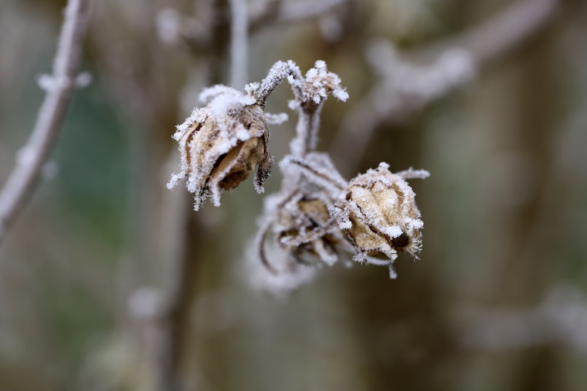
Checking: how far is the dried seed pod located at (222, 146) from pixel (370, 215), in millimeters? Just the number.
32

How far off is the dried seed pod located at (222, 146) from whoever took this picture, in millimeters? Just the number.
149

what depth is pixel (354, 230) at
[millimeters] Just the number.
161

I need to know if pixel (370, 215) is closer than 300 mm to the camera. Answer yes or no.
Yes

